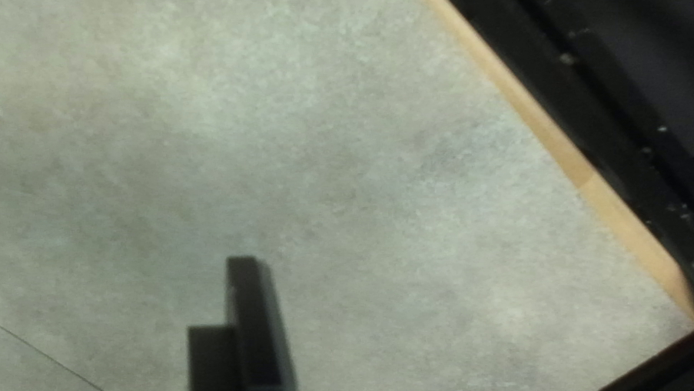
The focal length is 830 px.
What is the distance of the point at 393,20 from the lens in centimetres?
23.3

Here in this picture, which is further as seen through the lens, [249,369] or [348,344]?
[348,344]

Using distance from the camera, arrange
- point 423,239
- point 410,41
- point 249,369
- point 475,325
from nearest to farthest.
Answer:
point 249,369 → point 410,41 → point 423,239 → point 475,325

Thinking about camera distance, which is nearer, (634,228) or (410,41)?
(410,41)

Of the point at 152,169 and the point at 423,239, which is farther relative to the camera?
the point at 423,239

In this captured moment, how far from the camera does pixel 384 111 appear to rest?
246mm

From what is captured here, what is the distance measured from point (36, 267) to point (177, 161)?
0.193ft

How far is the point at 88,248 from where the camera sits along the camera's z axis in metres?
0.250

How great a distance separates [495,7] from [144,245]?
0.399 feet

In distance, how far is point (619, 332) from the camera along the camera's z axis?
302mm

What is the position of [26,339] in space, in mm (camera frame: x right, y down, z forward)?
(-107, 48, 263)

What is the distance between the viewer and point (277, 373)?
0.370ft

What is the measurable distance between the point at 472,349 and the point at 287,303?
0.069 metres

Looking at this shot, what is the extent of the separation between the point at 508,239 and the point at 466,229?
15 mm

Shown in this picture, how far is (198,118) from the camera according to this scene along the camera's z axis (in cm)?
23.6

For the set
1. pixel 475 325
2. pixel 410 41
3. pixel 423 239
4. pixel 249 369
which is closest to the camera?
pixel 249 369

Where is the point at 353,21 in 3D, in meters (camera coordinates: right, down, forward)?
(0.001, -0.046, 0.231)

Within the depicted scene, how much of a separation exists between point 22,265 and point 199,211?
0.195ft

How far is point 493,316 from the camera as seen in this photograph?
11.42 inches

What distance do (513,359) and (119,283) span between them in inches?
5.52

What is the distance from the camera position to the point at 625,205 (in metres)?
0.279

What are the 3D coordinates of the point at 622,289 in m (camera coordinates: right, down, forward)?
(0.089, 0.032, 0.292)

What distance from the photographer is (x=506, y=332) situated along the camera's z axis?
0.295 metres
